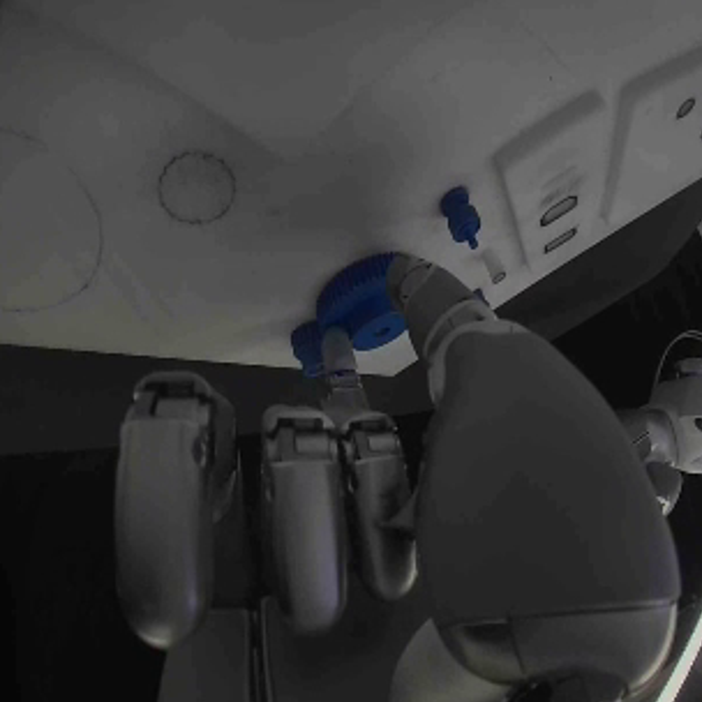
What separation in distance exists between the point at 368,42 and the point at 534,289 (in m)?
0.264

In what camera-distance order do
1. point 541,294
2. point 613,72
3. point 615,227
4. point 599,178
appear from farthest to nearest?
point 541,294 → point 615,227 → point 599,178 → point 613,72

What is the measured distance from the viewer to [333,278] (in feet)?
0.482

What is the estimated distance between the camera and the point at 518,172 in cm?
10.7

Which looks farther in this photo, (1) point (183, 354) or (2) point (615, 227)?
(2) point (615, 227)

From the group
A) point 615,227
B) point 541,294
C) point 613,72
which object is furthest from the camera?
point 541,294

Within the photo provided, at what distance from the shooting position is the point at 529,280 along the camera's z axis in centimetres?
23.1

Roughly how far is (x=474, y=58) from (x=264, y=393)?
22.0cm

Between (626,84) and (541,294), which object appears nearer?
(626,84)

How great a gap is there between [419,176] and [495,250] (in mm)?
89

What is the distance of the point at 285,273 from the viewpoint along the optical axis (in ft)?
0.434

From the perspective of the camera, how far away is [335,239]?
12.6cm

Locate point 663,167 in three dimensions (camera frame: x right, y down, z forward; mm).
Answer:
(192, -103, 118)

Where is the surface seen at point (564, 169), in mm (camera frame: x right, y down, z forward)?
(93, -70, 110)

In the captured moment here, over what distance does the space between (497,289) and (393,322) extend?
118 millimetres

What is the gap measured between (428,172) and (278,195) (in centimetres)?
5.5

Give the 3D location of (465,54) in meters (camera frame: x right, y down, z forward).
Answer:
(0.029, -0.070, 0.071)

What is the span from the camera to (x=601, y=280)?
309 mm

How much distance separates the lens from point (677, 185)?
5.61 inches

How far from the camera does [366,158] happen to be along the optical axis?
9.7 centimetres

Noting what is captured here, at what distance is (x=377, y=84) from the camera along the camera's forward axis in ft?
0.247

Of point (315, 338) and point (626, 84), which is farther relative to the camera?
point (315, 338)

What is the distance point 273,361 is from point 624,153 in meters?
0.222
